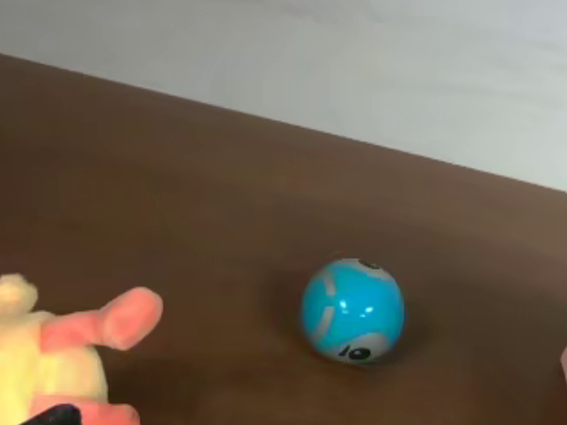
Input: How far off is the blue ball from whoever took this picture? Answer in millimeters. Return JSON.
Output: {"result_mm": 310}
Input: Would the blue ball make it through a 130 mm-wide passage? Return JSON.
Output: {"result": true}
